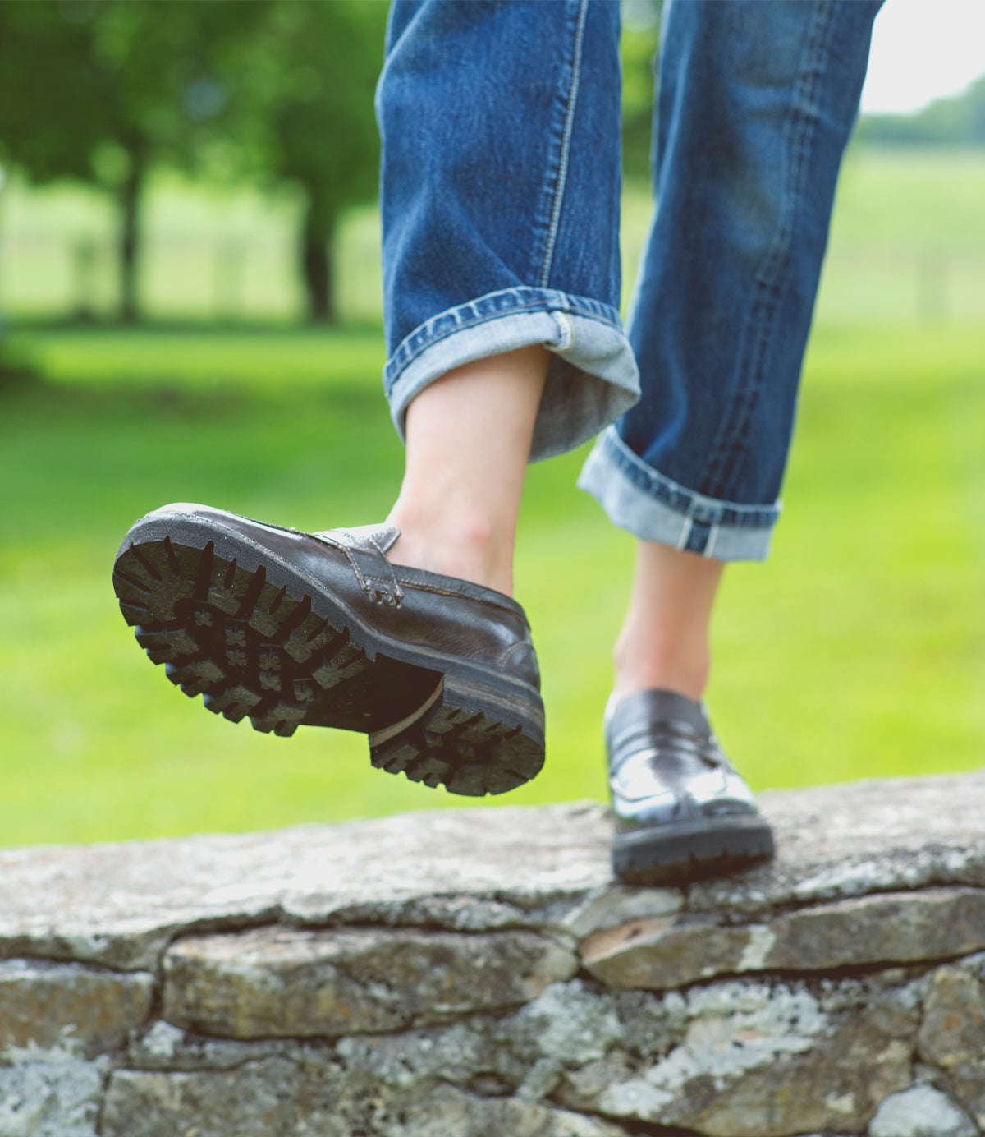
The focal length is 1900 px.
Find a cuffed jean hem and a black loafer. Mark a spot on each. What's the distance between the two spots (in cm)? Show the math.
Cuffed jean hem: pixel (524, 324), depth: about 105.8 cm
Black loafer: pixel (337, 644), depth: about 103.4 cm
Gap across the image: about 20.4 cm
Depth gap = 105.8 - 103.4 = 2.4 cm
Straight-line distance = sqrt(gap across the image^2 + depth gap^2) = sqrt(20.4^2 + 2.4^2) = 20.5 cm
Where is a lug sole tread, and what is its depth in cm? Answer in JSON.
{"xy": [308, 669], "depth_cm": 104.2}
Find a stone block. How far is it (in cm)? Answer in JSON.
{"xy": [351, 979], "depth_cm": 122.7}
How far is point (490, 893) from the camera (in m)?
1.260
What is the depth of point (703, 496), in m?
1.257
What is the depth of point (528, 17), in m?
1.086
